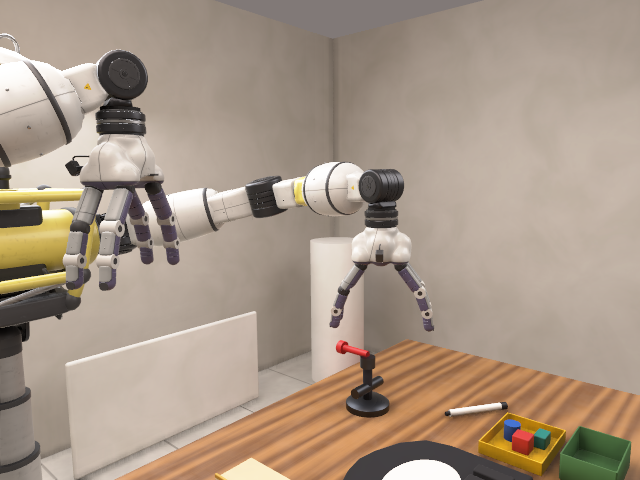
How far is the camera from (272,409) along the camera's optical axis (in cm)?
114.9

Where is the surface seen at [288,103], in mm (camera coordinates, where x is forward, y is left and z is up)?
(3419, 222, 962)

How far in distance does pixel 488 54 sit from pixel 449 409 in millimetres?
2474

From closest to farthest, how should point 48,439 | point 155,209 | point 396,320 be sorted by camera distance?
point 155,209, point 48,439, point 396,320

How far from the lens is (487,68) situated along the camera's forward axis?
2.96 meters

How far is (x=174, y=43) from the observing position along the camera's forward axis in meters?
2.72

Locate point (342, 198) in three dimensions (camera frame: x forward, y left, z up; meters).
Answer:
(1.248, -0.058, 0.107)

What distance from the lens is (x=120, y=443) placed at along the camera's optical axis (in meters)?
2.33

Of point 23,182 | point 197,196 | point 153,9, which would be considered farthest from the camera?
point 153,9

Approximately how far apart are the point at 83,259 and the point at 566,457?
902 millimetres

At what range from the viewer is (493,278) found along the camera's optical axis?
10.075ft

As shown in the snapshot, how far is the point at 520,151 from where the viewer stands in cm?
288.3

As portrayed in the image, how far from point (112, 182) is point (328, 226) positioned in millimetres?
3062

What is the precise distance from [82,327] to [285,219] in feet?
4.99

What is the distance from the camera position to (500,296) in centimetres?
305.3

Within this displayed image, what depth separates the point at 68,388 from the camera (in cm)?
212.8

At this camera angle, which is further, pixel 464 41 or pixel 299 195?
pixel 464 41

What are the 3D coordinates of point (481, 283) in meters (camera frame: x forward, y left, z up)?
(3.127, -1.041, -0.280)

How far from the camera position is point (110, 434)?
7.493 feet

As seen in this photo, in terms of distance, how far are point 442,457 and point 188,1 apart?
2.74 meters

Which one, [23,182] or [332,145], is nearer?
[23,182]

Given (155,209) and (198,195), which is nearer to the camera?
(155,209)

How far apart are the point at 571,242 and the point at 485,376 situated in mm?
1760
